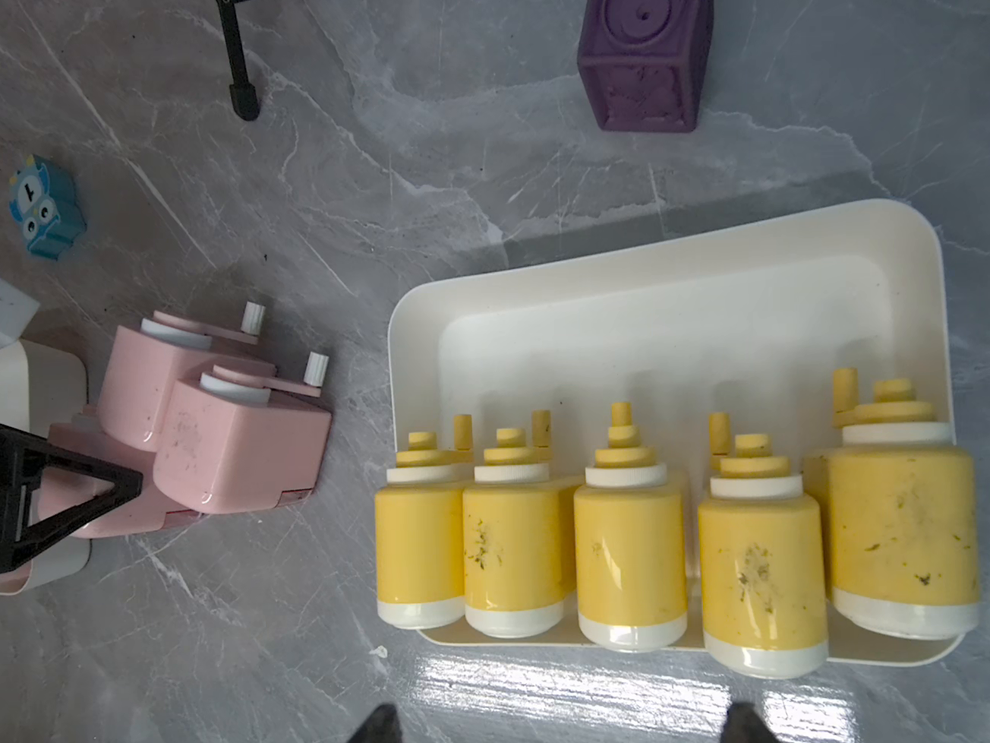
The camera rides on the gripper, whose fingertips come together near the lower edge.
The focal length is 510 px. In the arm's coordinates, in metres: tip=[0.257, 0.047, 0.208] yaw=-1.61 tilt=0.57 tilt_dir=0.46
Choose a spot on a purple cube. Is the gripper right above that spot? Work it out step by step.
Purple cube: at (647, 35)
Where the gripper would land: (649, 587)
Offset right in the image ~ -0.004 m
Offset up in the image ~ 0.231 m
Image right, in the arm's axes = (cos(yaw), sin(yaw)) = (cos(-1.61), sin(-1.61)) = (-0.039, -0.999)
Image up, in the arm's axes = (-sin(yaw), cos(yaw)) = (0.999, -0.039)
Move = offset right * image right + offset up * image up = -0.004 * (-0.039, -0.999) + 0.231 * (0.999, -0.039) = (0.231, -0.005) m
New position = tip + move = (0.257, 0.047) + (0.231, -0.005) = (0.488, 0.042) m
Distance to move = sqrt(0.231**2 + (-0.005)**2) = 0.231 m
Lined up (within 0.02 m)? 0.231 >= 0.02, so no
